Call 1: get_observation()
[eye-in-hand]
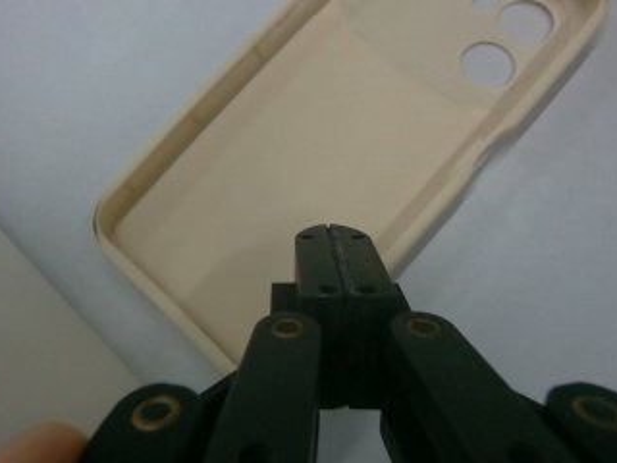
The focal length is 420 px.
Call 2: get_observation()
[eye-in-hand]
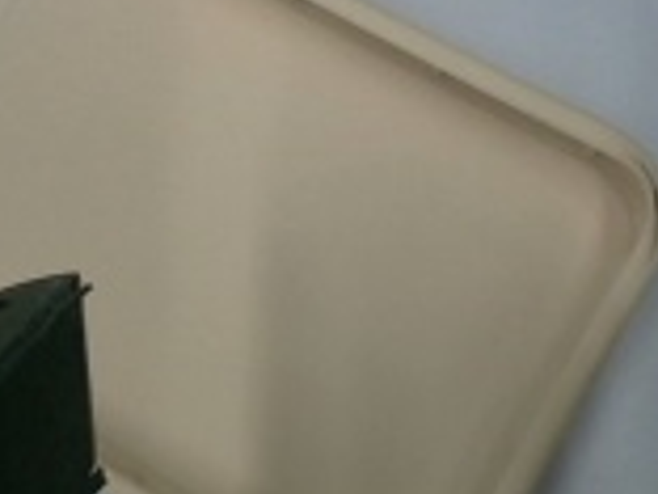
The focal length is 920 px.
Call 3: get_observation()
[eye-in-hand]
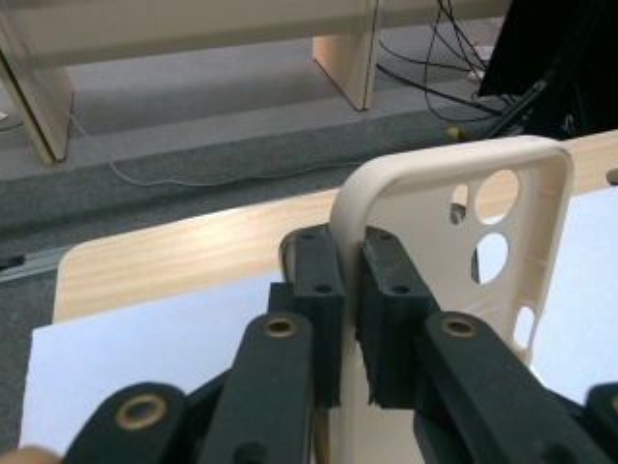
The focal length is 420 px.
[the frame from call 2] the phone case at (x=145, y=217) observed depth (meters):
0.150
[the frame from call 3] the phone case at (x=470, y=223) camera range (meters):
0.170
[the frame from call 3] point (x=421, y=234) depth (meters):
0.158
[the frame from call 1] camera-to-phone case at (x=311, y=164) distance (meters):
0.138
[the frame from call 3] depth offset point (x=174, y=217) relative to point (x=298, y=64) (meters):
-0.749
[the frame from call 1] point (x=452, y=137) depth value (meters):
0.138
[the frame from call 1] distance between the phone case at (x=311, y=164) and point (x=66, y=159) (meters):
0.085
